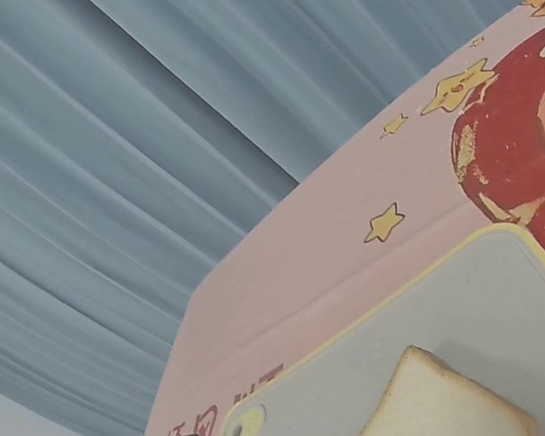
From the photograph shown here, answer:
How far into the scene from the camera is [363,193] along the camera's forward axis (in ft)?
1.039

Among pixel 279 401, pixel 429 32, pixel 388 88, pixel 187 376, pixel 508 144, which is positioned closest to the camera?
pixel 508 144

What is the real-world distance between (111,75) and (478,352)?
1068mm

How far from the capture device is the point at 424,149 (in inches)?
10.83

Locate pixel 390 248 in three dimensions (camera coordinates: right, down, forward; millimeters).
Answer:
(78, 19, 225)

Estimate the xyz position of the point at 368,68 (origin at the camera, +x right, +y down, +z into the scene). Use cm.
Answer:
(22.9, -38.9, 86.2)

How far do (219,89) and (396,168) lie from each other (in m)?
0.723

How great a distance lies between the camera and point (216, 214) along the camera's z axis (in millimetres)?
1144

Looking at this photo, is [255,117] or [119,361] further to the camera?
[119,361]

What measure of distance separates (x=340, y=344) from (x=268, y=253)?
9.02 inches

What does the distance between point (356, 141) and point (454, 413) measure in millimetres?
361

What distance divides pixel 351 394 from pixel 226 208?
993mm

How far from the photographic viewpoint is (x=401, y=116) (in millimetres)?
363

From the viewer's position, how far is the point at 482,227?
0.543 ft

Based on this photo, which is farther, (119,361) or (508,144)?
(119,361)

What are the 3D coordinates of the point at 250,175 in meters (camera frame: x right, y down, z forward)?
(-0.063, -0.121, 1.039)

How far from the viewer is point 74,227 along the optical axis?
1.306 metres

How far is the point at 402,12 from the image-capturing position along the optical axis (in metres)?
0.757

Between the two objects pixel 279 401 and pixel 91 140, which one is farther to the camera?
pixel 91 140

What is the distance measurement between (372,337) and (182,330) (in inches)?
16.94

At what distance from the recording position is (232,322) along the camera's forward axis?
1.260 ft

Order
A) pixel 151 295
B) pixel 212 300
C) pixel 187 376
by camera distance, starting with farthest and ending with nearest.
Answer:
pixel 151 295, pixel 212 300, pixel 187 376

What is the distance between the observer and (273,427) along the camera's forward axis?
0.204 meters
